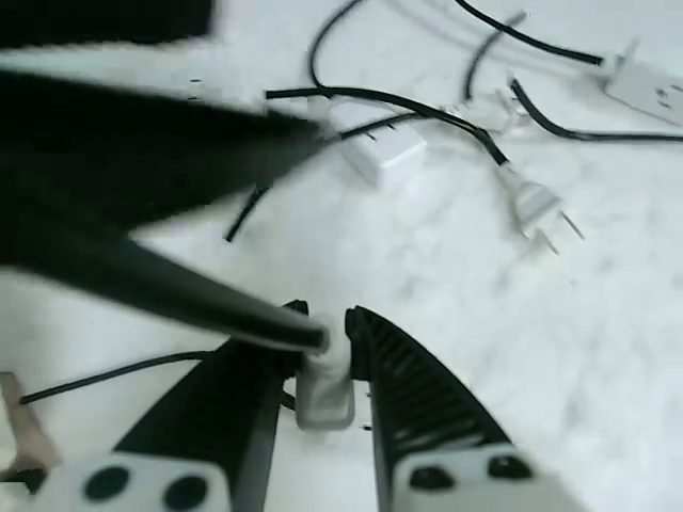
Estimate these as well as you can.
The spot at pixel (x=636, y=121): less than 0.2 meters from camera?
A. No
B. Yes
A
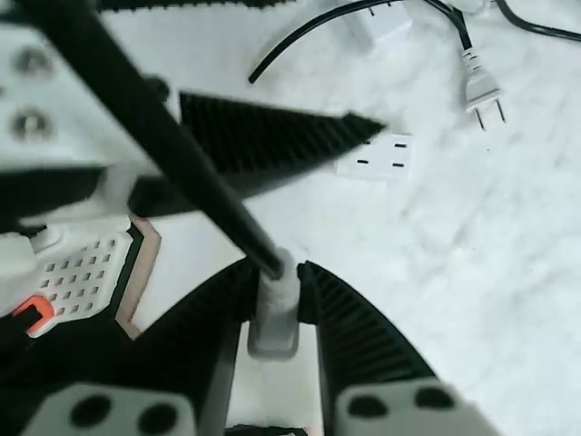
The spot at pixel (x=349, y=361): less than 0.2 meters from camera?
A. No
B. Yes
B
